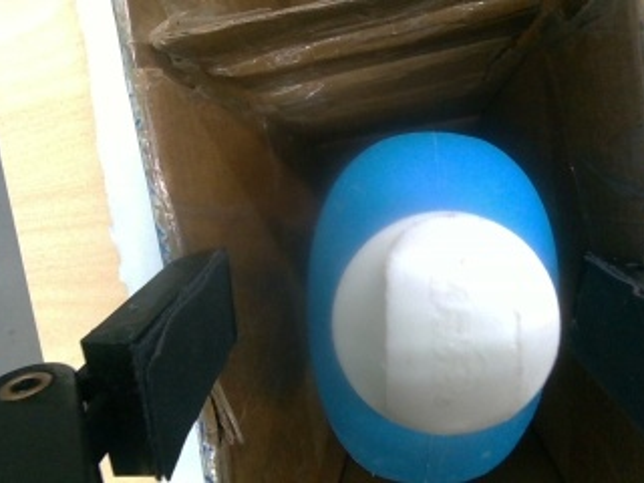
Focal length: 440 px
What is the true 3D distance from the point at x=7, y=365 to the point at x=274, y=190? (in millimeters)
Looks like 1234 mm.
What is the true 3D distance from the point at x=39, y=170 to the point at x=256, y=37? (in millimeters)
Looks like 270 mm.
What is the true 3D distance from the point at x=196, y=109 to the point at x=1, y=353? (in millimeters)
Looks like 1266 mm.
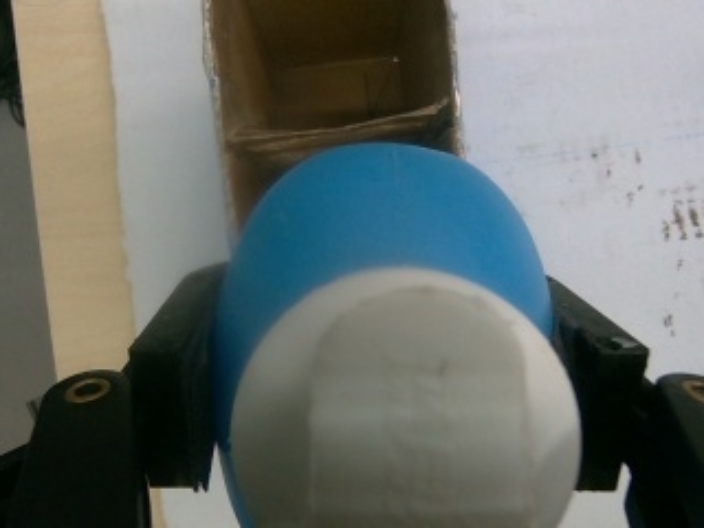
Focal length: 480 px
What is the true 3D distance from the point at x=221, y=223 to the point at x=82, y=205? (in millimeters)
Looks like 126 mm.
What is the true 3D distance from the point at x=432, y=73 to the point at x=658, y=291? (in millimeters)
Looks like 259 mm.
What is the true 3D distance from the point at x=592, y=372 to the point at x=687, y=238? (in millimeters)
Looks like 366 mm.
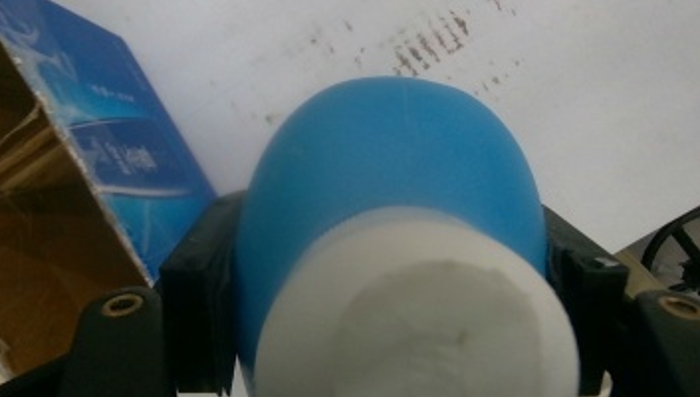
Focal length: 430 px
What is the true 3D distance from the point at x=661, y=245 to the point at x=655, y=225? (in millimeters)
Looks like 618 mm.
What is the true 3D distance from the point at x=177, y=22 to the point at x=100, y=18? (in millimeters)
Looks like 68 mm.
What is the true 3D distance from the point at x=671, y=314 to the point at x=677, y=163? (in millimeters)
Looks like 386 mm.
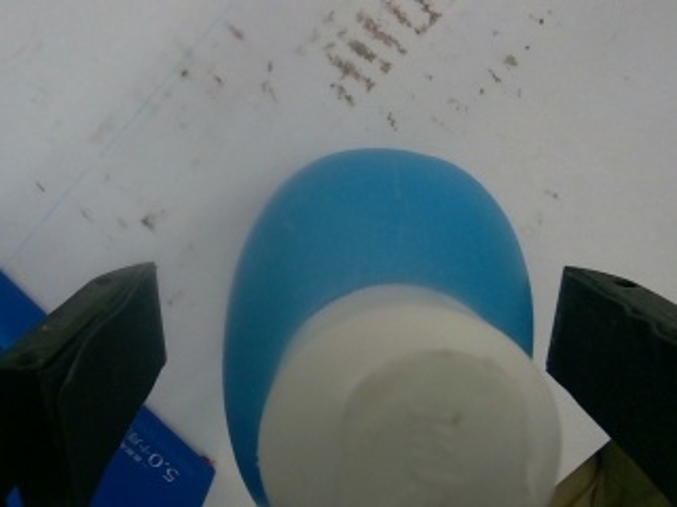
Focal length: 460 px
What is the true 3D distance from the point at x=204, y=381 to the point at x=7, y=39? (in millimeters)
Looks like 198 mm.
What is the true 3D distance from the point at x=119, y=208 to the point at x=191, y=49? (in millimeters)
Looks like 86 mm.
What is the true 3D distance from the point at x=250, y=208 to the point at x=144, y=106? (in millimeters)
Looks like 72 mm.
